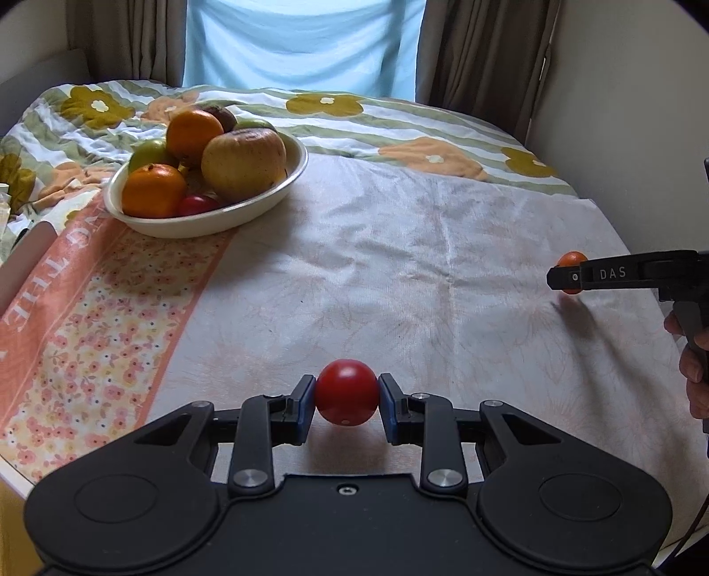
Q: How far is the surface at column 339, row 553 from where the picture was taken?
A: Roughly 4.3cm.
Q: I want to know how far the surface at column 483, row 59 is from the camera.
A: It's 106.1cm away.
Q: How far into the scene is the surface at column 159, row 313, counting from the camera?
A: Roughly 20.3cm.
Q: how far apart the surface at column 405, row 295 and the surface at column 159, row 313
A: Approximately 17.5cm.
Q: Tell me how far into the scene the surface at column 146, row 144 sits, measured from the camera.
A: Approximately 25.6cm.
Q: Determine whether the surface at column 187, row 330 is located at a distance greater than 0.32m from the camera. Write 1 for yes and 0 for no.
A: 0
